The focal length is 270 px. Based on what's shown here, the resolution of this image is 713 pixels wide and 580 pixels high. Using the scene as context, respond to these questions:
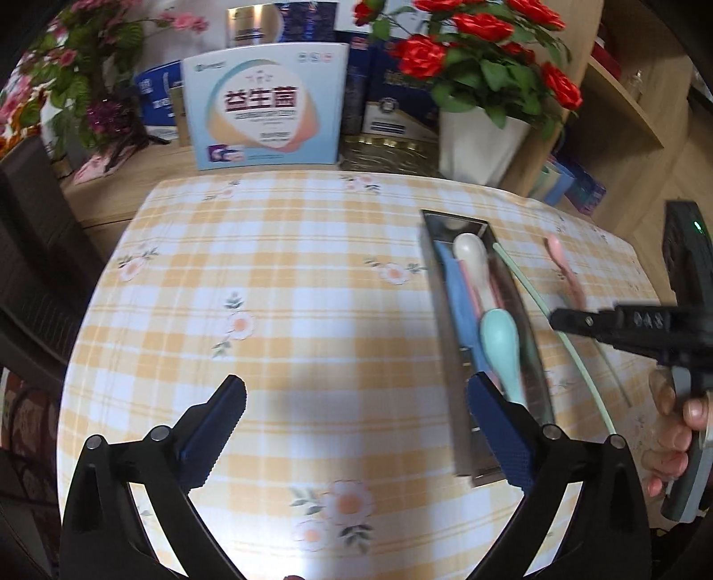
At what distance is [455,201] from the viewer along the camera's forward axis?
0.403 m

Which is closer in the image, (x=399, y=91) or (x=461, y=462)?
(x=461, y=462)

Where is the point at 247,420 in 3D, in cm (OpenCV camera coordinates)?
(-8.4, 9.8, 18.8)

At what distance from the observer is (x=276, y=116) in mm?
376

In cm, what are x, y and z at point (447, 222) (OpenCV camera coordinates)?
(11.3, -9.0, 31.4)

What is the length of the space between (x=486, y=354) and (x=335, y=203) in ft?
0.872

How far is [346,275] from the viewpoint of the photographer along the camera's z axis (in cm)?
28.5

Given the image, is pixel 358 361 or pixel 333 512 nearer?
pixel 333 512

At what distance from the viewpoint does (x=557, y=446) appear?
0.054 meters

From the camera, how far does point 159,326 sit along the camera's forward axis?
0.722 feet

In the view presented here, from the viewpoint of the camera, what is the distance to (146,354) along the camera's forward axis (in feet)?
0.660

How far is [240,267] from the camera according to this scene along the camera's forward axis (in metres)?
0.274

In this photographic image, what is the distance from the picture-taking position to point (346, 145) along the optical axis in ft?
1.724

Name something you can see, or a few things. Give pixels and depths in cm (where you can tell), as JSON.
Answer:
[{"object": "pale green chopstick", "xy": [526, 285]}, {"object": "white spoon", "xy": [469, 258], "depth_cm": 30.6}, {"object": "long metal tray", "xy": [450, 357], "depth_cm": 21.5}, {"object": "teal spoon", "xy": [501, 343], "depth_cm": 23.2}, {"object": "pink spoon", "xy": [563, 263], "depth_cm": 34.6}]

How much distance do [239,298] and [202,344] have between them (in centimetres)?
5.9

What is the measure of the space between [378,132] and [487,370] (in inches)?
23.28

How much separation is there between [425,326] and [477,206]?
26.3 centimetres

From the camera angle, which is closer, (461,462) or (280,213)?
(461,462)
